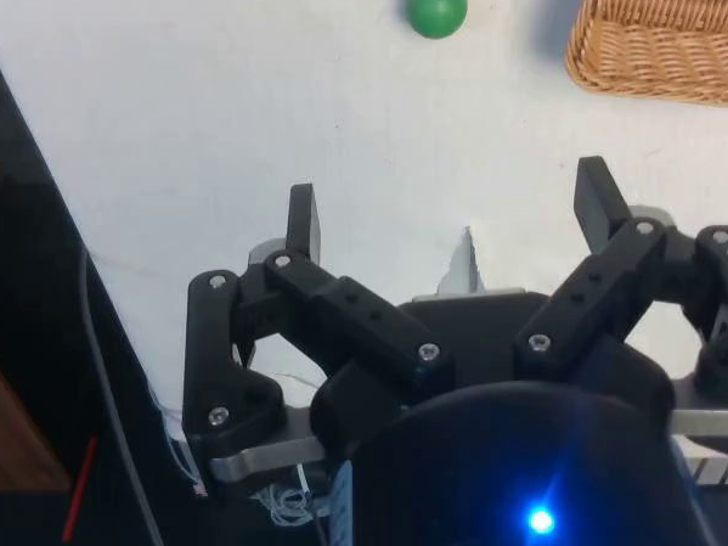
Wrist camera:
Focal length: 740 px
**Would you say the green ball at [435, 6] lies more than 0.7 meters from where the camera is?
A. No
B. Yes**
A. No

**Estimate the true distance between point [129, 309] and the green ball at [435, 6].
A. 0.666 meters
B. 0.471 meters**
B. 0.471 meters

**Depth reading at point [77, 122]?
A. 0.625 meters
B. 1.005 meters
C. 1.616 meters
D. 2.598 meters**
A. 0.625 meters

